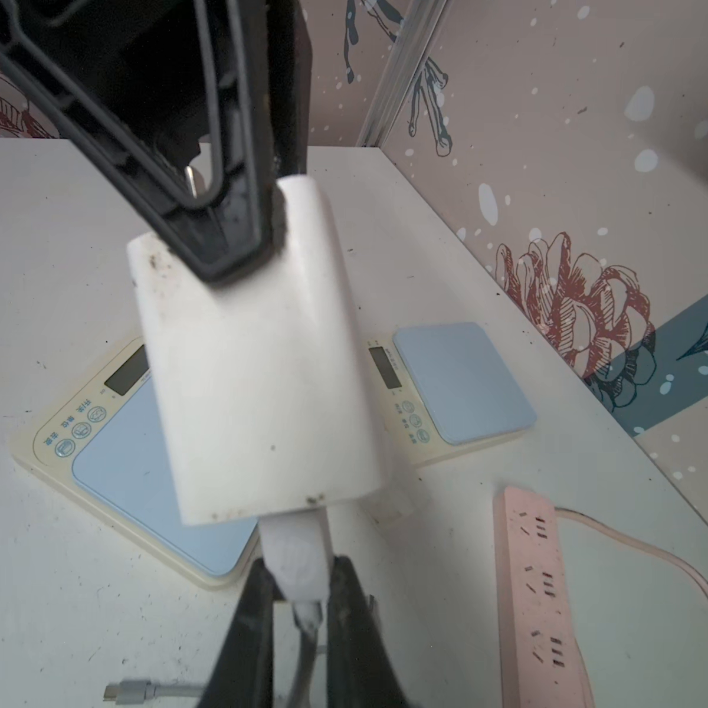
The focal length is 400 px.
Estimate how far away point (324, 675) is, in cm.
25.9
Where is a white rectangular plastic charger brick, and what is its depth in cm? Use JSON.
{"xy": [255, 381], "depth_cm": 7.6}
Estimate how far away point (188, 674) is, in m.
0.24
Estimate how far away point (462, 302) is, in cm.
54.1
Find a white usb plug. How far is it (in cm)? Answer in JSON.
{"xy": [295, 549], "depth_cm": 8.5}
